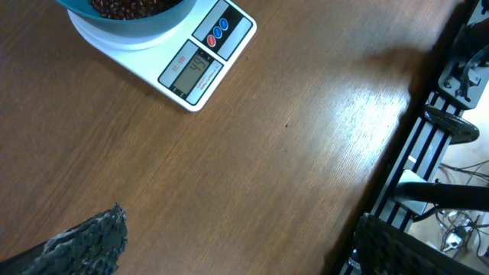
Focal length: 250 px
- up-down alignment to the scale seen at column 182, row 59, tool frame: 2 centimetres up
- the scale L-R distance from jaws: 8 centimetres to the left
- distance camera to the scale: 31 centimetres
